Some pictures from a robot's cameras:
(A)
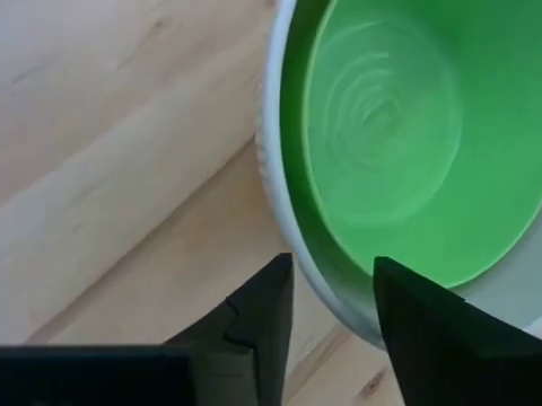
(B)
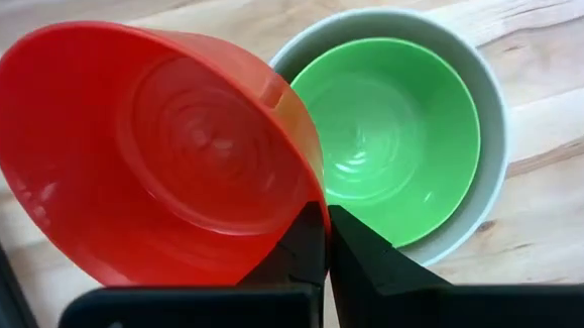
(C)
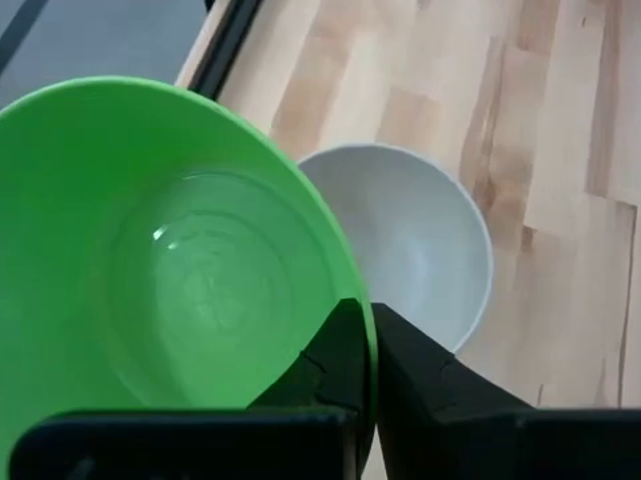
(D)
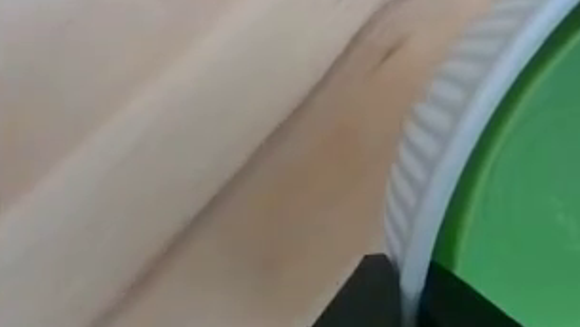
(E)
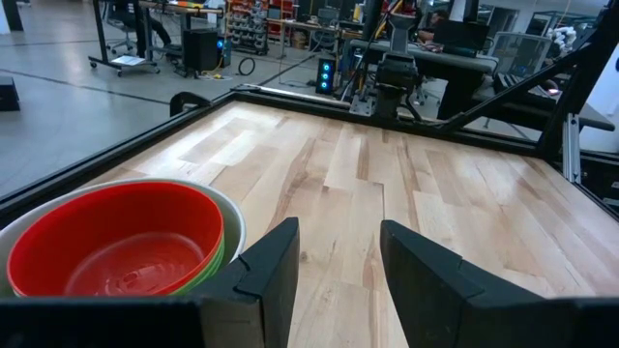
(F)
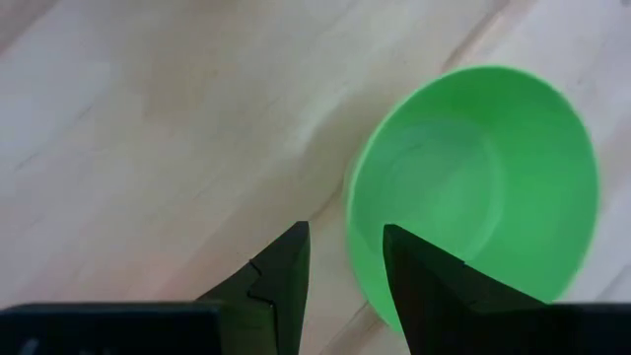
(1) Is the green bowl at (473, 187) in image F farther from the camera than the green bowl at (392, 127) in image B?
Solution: No
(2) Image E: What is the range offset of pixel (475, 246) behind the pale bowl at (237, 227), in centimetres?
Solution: 14.2
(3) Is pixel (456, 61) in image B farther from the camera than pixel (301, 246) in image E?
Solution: No
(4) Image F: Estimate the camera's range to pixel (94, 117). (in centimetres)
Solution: 14.1
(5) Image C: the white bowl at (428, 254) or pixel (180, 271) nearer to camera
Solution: pixel (180, 271)
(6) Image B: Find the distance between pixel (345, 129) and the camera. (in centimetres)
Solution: 23.3
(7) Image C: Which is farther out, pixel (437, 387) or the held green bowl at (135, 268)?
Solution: held green bowl at (135, 268)
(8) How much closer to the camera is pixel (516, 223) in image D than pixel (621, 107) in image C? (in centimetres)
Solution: 24.9
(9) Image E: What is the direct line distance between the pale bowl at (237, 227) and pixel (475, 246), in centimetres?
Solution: 29.2
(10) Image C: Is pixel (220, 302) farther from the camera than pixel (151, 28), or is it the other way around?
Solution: pixel (151, 28)
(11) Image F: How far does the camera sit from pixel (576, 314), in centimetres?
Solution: 3.6
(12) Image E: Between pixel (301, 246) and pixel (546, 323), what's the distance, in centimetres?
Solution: 29.9
